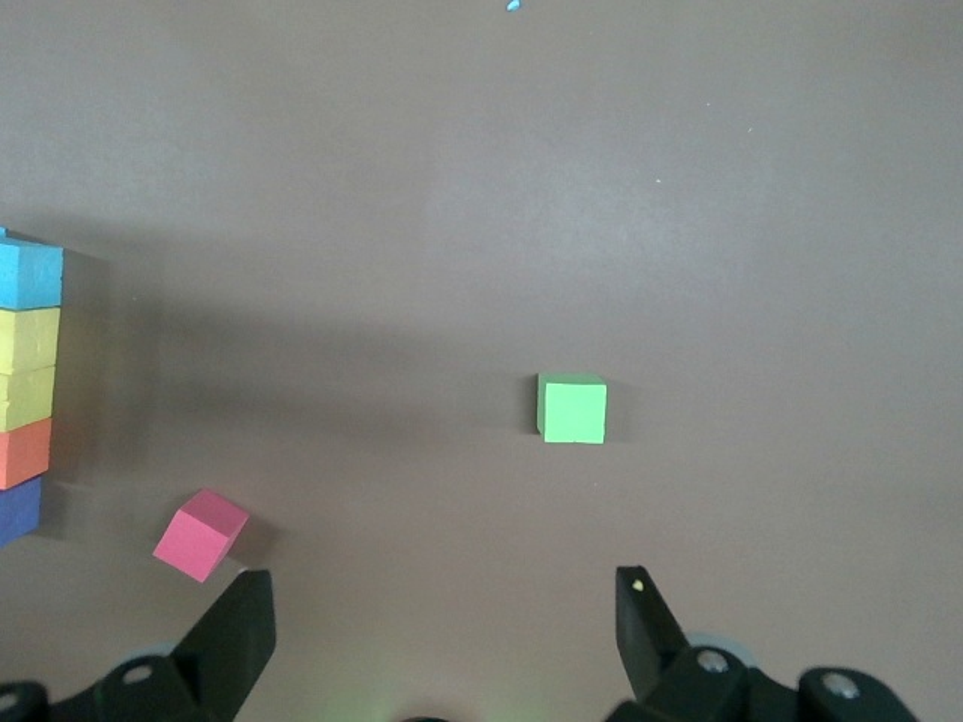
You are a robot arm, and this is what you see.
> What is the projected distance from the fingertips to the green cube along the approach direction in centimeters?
40.2 cm.
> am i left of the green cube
Yes.
